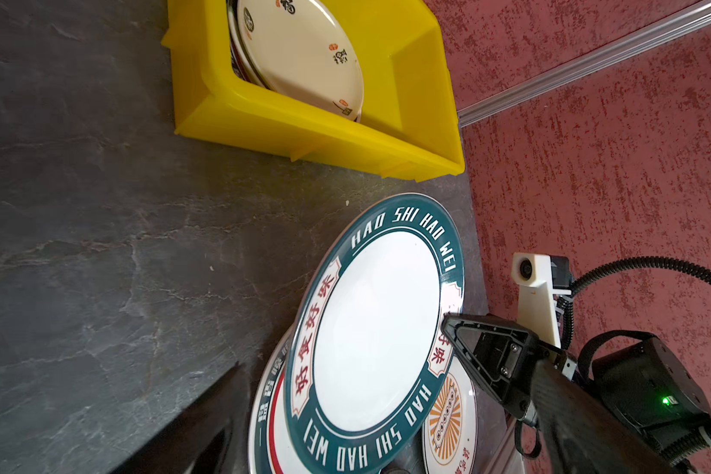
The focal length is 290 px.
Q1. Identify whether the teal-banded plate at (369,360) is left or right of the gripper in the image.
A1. Left.

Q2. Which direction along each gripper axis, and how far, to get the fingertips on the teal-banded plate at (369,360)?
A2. Left 1.5 cm, down 9.2 cm, forward 7.8 cm.

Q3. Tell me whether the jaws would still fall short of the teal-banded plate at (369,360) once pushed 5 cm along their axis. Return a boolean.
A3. True

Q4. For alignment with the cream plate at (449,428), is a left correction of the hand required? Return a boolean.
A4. False

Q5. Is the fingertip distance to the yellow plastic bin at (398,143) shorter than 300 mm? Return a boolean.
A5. True

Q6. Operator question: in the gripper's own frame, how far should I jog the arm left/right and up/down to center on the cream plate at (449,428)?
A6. Right 9.0 cm, down 38.6 cm.

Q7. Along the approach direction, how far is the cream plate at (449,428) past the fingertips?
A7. 19.5 cm.

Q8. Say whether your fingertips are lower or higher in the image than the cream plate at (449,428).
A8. Higher.

